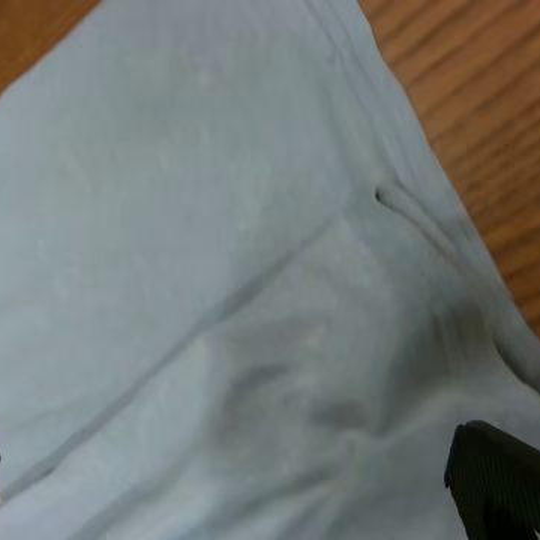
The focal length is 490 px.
[request] The gripper tips — how far from the grey garment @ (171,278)?
[reply] About 0.118 m.
